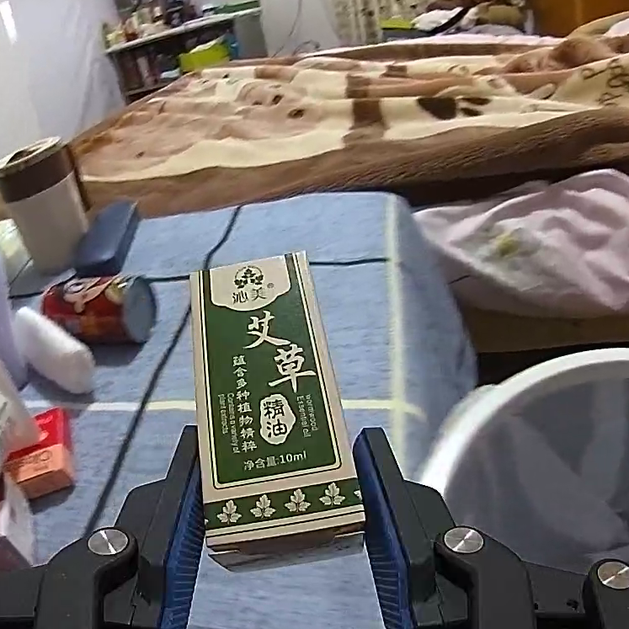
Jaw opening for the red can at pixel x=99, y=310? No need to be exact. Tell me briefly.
The red can at pixel x=99, y=310: about 49 millimeters.
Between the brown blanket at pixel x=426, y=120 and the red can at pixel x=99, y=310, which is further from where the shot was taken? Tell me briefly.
The brown blanket is more distant.
